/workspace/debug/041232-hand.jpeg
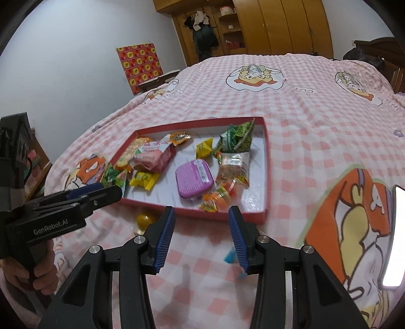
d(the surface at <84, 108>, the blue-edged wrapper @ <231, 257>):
190.0 centimetres
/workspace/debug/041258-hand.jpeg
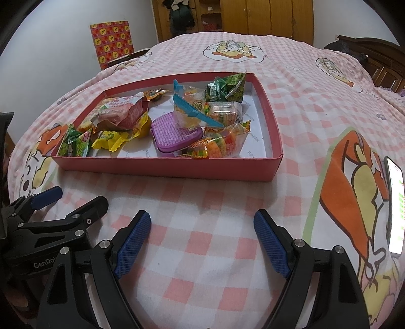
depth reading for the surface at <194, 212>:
11.6 centimetres
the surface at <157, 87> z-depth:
23.1 centimetres
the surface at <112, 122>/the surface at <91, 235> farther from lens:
the surface at <112, 122>
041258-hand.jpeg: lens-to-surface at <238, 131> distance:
12.0 centimetres
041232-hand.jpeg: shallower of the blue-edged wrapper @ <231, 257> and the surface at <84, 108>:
the blue-edged wrapper @ <231, 257>
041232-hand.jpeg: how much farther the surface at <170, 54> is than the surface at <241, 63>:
178.0 centimetres
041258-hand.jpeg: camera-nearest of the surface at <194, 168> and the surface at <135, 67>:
the surface at <194, 168>
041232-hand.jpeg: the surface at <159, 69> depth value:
225.7 centimetres
